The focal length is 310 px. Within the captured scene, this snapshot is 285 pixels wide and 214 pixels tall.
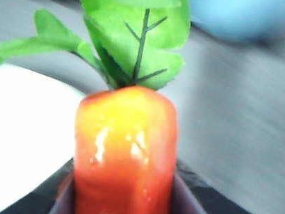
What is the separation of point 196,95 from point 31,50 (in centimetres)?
15.4

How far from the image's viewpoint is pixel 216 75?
0.250 metres

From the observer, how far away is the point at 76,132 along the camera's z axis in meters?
0.111

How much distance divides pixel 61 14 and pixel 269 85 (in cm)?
18.8

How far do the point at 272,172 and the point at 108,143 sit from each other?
0.158 m

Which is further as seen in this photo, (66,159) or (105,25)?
(66,159)

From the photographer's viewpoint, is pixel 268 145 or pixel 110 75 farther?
pixel 268 145

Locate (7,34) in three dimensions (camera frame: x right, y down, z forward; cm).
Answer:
(-12.6, -6.7, 28.5)

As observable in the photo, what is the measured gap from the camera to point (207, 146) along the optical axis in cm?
23.3

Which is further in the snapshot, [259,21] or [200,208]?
[259,21]

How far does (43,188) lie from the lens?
0.356 feet

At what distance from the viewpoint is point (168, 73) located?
120 mm

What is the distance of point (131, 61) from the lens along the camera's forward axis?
11.6 cm

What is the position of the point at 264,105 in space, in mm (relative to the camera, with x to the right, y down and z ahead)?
(89, -1, 237)

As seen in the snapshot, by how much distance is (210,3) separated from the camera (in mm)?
232

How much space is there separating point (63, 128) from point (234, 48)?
0.152m

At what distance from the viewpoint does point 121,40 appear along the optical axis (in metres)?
0.115
